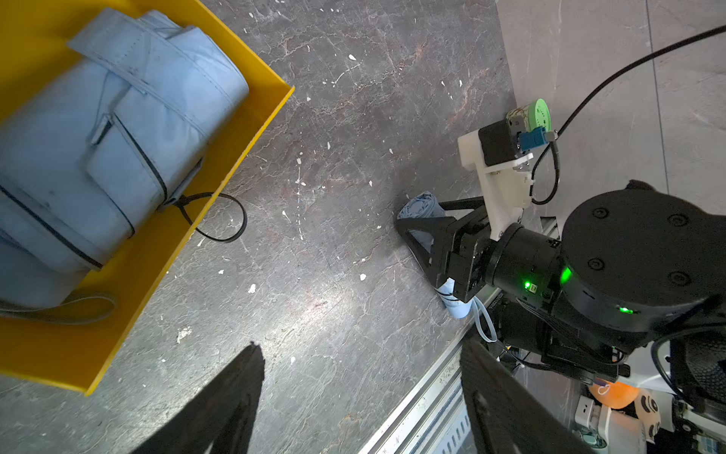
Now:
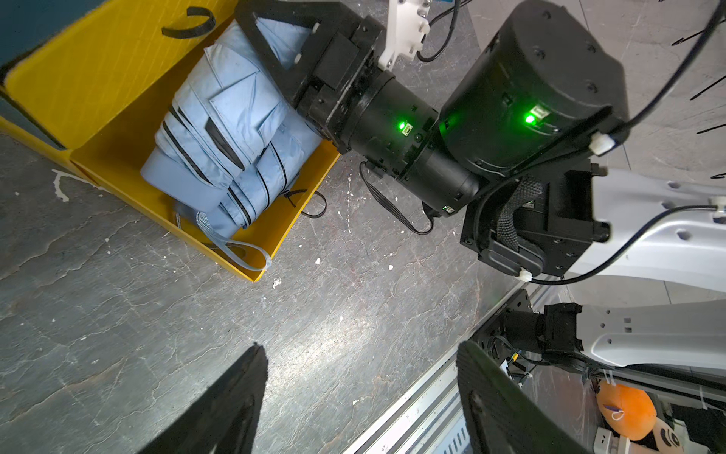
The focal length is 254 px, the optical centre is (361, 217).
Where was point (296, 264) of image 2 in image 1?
[215, 299]
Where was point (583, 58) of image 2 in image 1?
moved
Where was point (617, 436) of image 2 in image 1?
[599, 405]
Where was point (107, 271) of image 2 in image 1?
out of view
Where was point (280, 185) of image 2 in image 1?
[151, 196]
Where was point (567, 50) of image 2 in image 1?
moved
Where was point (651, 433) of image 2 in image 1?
[633, 402]
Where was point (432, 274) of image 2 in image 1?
[417, 276]
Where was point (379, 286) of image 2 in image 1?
[347, 305]
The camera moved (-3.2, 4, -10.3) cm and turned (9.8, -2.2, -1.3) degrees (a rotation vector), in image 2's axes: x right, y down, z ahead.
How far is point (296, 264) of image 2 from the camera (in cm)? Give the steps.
Same point in image 1: (215, 299)
Lens distortion: small
Without the rotation = (215, 299) rotated by (-9.8, 2.2, 1.3) degrees = (215, 344)
Disparity in x = 215 - 296 = -81 px
Pixels from centre = 215 - 361 = -146 px
Depth = (focal length · move right - pixels from centre · move ahead) / disparity = (254 · (-3.2) - (-146) · (-10.3)) / (-81) = (-812.8 - 1503.8) / (-81) = -2316.6 / (-81) = 28.6 cm
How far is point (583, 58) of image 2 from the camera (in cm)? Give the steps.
Same point in image 1: it moved, so can't triangulate
Estimated depth ≈ 11.1 cm
